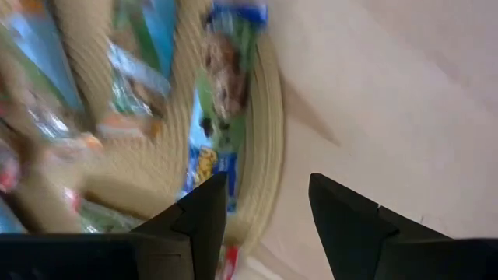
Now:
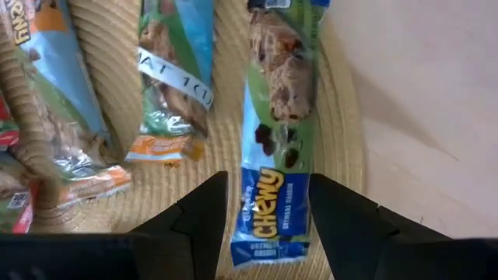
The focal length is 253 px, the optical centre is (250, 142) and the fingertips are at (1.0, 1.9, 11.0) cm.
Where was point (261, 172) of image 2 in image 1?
[201, 148]
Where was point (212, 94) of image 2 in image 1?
[169, 85]
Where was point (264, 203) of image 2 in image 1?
[202, 172]
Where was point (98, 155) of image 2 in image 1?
[73, 123]
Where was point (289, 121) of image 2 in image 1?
[225, 114]
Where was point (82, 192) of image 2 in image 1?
[59, 151]
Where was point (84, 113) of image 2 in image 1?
[61, 88]
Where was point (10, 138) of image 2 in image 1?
out of view
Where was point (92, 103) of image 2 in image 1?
[68, 80]
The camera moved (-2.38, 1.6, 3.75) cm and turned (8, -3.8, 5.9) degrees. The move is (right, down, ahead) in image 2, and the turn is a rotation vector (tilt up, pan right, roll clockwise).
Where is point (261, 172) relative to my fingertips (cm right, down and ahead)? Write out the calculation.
Match in image 1: (201, 148)
Lens distortion: small
With the camera's turn undone = (201, 148) rotated by (-8, 3.8, -5.9) degrees = (220, 188)
Disparity in x = 220 - 261 = -41 px
Pixels from centre = 220 - 250 = -30 px
Depth = (focal length × move right - pixels from centre × move ahead) / disparity = (253 × (-2.38) - (-30) × 3.75) / (-41) = (-602.14 - (-112.5)) / (-41) = -489.64 / (-41) = 11.9 cm
Right of the camera = (x - centre x) × depth / focal length = (261 - 250) × 11.9 / 253 = 0.5 cm
Down from the camera = (y - centre y) × depth / focal length = (172 - 142) × 11.9 / 253 = 1.4 cm
From the fingertips = (right, down, depth) - fingertips = (0.5, 1.4, 11.9) - (1.0, 1.9, 11.0) = (-0.5, -0.5, 0.9) cm
Between the fingers? maybe
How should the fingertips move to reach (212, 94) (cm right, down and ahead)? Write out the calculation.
Match in image 1: (169, 85)
Lens distortion: small
With the camera's turn undone = (169, 85) rotated by (-8, 3.8, -5.9) degrees = (185, 129)
Disparity in y = 129 - 94 = 35 px
Pixels from centre = 129 - 142 = -13 px
Depth = (focal length × move down - pixels from centre × move ahead) / disparity = (253 × 1.6 - (-13) × 3.75) / 35 = (404.8 - (-48.75)) / 35 = 453.55 / 35 = 13.0 cm
Right of the camera = (x - centre x) × depth / focal length = (212 - 250) × 13.0 / 253 = -2.0 cm
Down from the camera = (y - centre y) × depth / focal length = (94 - 142) × 13.0 / 253 = -2.5 cm
From the fingertips = (right, down, depth) - fingertips = (-2.0, -2.5, 13.0) - (1.0, 1.9, 11.0) = (-3.0, -4.4, 2.0) cm
Between the fingers? no
